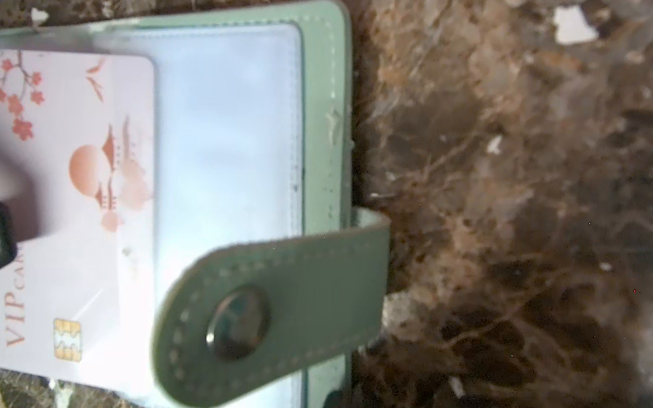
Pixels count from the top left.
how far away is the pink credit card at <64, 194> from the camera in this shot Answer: Close to 11.9cm.
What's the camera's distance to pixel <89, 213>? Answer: Looks like 11.7cm.
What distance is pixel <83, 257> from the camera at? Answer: Looks like 12.1cm.
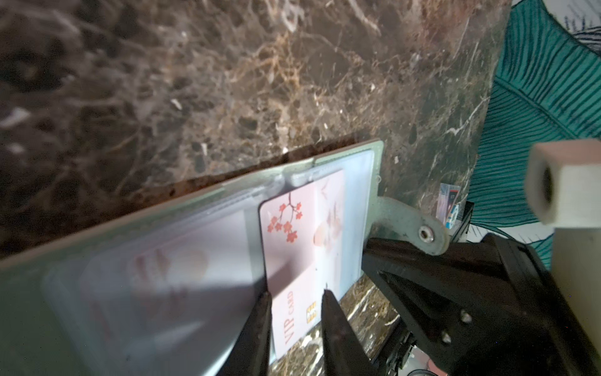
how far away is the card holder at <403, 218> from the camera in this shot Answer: Close to 13.7cm.
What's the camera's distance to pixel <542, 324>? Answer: Looks like 10.0cm.
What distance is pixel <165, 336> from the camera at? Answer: Looks like 6.7cm.
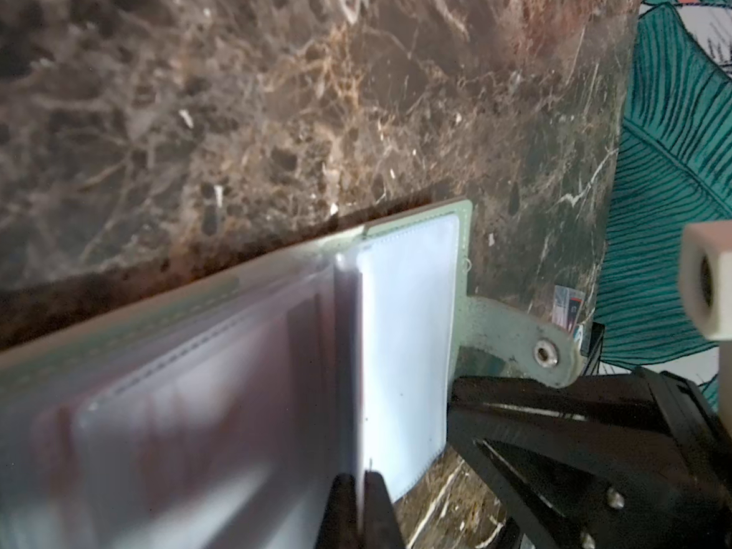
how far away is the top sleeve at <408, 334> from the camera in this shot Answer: Close to 14.4cm.
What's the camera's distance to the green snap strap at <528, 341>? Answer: Looks like 16.0cm.
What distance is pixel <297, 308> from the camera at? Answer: Looks like 10.0cm.
